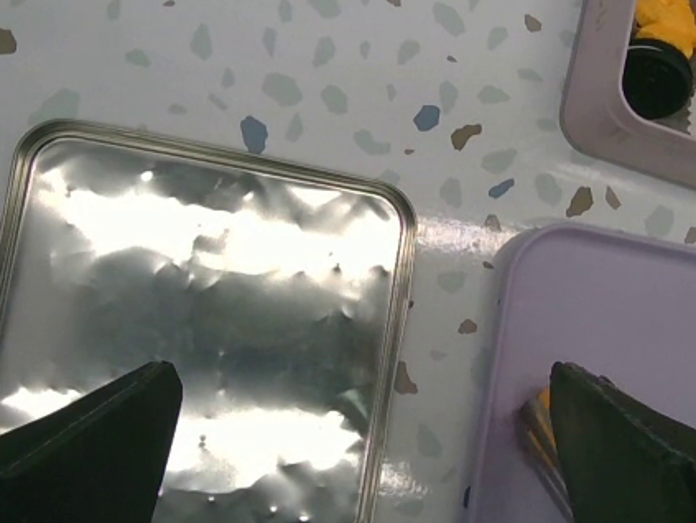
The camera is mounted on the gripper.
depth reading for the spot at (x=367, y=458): 31.5 centimetres.
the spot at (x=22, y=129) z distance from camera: 30.4 centimetres.
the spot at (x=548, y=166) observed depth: 34.0 centimetres.
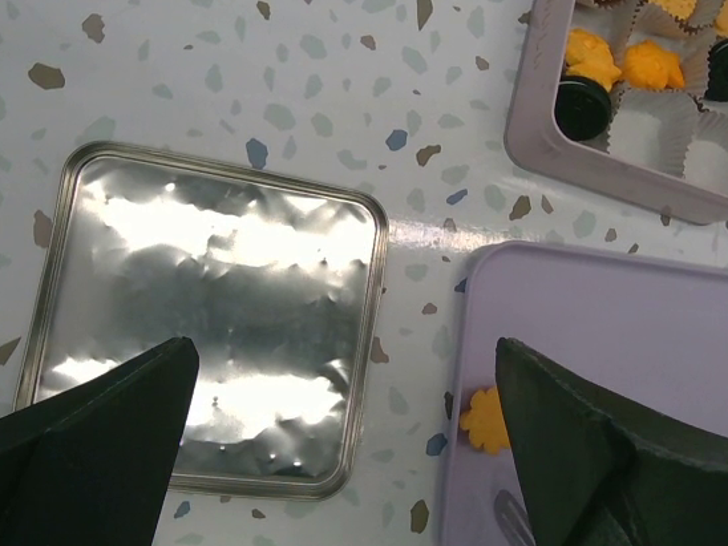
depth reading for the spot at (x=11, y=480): 7.2 centimetres.
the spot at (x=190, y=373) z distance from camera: 14.4 centimetres.
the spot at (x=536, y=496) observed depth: 11.4 centimetres.
